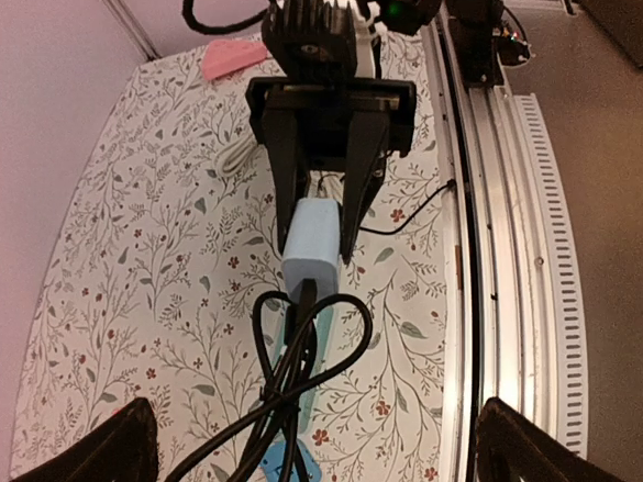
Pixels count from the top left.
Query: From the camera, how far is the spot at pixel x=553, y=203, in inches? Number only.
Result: 16.8
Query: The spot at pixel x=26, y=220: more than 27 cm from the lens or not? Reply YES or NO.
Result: YES
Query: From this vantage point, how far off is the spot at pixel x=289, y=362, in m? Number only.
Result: 0.162
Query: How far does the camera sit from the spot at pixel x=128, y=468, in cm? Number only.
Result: 7.8
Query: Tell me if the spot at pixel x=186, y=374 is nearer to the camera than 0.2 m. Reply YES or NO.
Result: NO
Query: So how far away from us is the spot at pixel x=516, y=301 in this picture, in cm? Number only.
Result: 39.3
